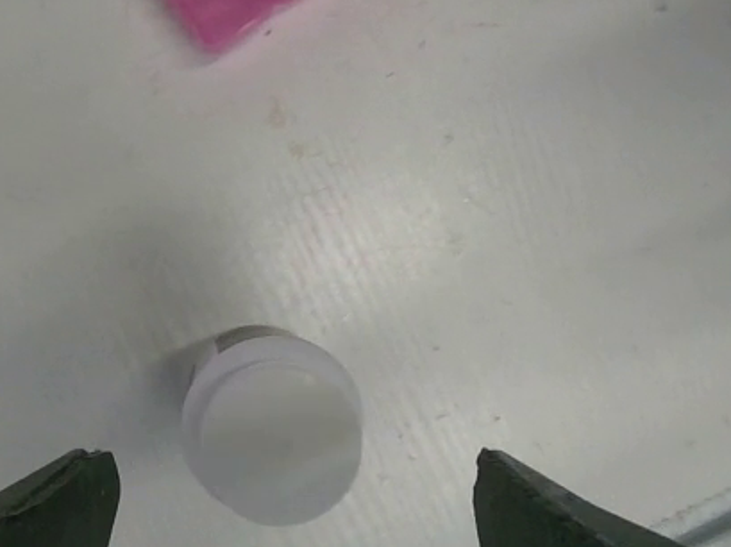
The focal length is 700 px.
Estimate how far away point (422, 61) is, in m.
0.245
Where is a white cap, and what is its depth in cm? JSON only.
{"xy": [272, 412], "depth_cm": 16.7}
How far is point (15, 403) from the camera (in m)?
0.243
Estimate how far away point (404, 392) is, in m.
0.259
